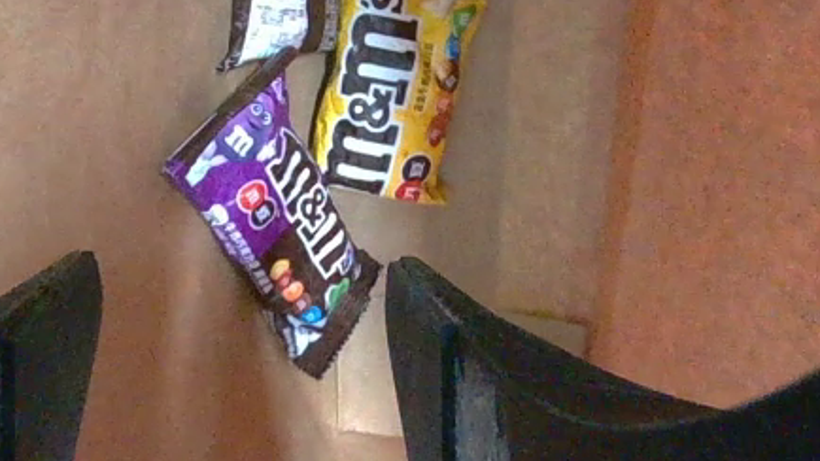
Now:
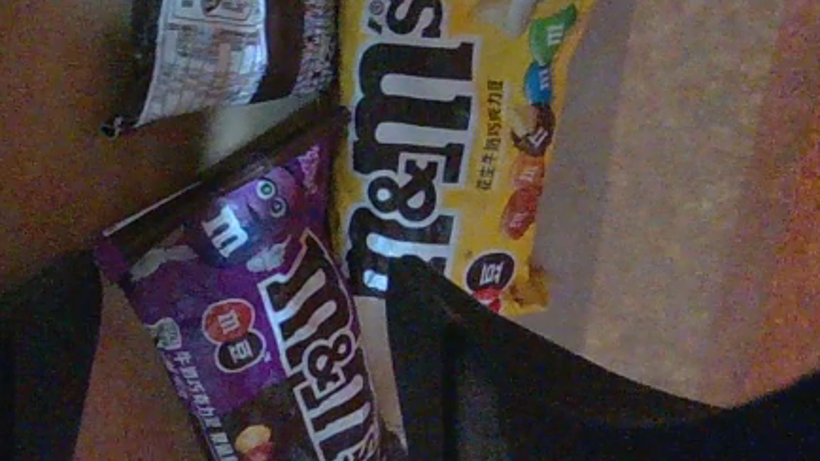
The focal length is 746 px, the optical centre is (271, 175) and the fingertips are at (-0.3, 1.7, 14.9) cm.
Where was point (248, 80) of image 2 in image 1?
[297, 38]
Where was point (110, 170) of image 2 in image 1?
[219, 92]
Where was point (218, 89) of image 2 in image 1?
[282, 43]
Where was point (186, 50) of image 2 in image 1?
[266, 20]
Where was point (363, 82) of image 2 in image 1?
[353, 37]
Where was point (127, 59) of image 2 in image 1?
[230, 26]
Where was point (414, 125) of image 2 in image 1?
[380, 66]
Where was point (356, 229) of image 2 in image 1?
[337, 133]
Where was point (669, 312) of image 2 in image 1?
[551, 201]
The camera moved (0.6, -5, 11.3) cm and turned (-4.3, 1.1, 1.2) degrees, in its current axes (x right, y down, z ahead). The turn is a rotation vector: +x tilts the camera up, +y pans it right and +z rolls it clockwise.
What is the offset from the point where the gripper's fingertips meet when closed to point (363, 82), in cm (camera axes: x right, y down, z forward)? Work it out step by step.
Same point in image 1: (353, 37)
Lens distortion: small
Without the rotation = (353, 37) rotated by (4.3, -1.1, -1.2) degrees = (336, -23)
Parallax in y = -23 - 82 = -105 px
Pixels from centre = -23 - 175 = -198 px
Depth = (focal length × move down - pixels from centre × move ahead) / parallax = (746 × (-5) - (-198) × 11.3) / (-105) = (-3730 - (-2237.4)) / (-105) = -1492.6 / (-105) = 14.2 cm
Right of the camera = (x - centre x) × depth / focal length = (363 - 271) × 14.2 / 746 = 1.8 cm
Down from the camera = (y - centre y) × depth / focal length = (82 - 175) × 14.2 / 746 = -1.8 cm
From the fingertips = (right, down, depth) - fingertips = (1.8, -1.8, 14.2) - (-0.3, 1.7, 14.9) = (2.1, -3.5, -0.7) cm
Is that point where the fingertips would close? no
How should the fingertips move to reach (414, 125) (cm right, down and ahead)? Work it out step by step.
Same point in image 1: (380, 66)
Lens distortion: small
Without the rotation = (380, 66) rotated by (4.3, -1.1, -1.2) degrees = (364, 6)
Parallax in y = 6 - 125 = -119 px
Pixels from centre = 6 - 175 = -169 px
Depth = (focal length × move down - pixels from centre × move ahead) / parallax = (746 × (-5) - (-169) × 11.3) / (-119) = (-3730 - (-1909.7)) / (-119) = -1820.3 / (-119) = 15.3 cm
Right of the camera = (x - centre x) × depth / focal length = (414 - 271) × 15.3 / 746 = 2.9 cm
Down from the camera = (y - centre y) × depth / focal length = (125 - 175) × 15.3 / 746 = -1.0 cm
From the fingertips = (right, down, depth) - fingertips = (2.9, -1.0, 15.3) - (-0.3, 1.7, 14.9) = (3.2, -2.7, 0.4) cm
Is that point where the fingertips would close? no
